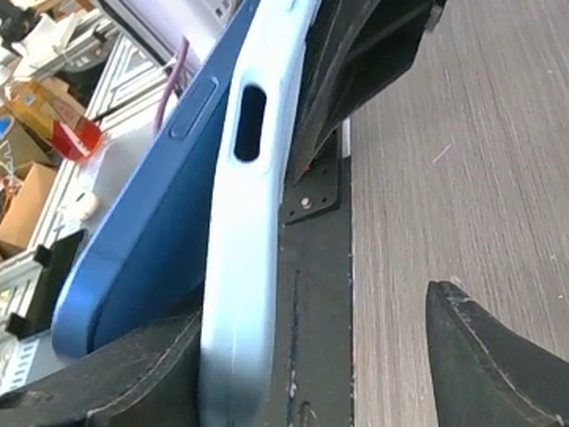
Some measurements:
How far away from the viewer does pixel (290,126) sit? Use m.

0.132

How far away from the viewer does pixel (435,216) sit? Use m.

0.537

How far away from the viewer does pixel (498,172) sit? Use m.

0.522

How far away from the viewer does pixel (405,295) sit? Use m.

0.507

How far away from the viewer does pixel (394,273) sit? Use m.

0.528

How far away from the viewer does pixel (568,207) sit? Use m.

0.460

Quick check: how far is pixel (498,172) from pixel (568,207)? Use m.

0.077

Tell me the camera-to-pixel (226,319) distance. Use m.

0.112

